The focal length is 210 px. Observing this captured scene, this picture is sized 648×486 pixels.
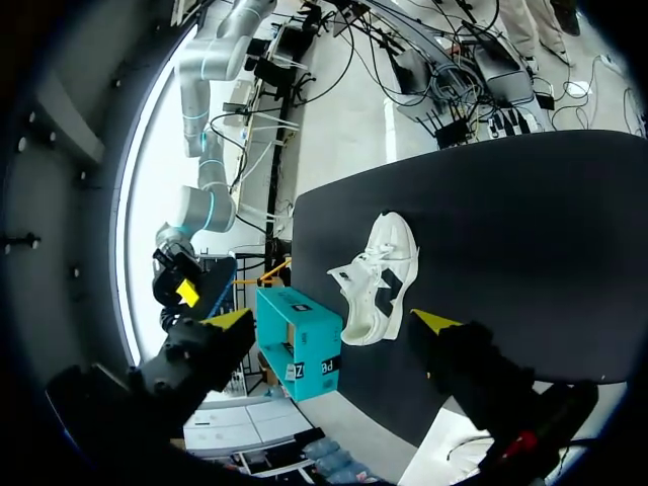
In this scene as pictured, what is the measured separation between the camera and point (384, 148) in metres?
1.525

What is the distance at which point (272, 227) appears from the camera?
11.279 feet

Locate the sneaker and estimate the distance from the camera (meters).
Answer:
(379, 278), 0.383 meters

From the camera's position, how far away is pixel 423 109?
2.960 feet

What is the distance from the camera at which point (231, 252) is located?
9.392ft

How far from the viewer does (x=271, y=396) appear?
251.1cm

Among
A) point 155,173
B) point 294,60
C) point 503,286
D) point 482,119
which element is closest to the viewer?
point 503,286

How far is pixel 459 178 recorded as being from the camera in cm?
33.1

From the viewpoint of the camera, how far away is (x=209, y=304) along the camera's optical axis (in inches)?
9.05

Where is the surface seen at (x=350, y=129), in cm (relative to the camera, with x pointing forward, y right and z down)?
(188.1, 18.6, -103.6)

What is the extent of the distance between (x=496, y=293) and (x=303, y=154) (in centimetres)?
282.4

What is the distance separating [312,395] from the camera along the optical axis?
53.3 cm

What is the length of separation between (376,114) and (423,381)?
72.72 inches

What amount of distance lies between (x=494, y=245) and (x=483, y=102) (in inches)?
36.85

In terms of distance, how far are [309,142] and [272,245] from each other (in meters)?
1.449

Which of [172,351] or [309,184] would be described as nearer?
[172,351]

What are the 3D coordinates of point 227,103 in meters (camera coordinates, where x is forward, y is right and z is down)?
(2.371, -1.504, -1.905)
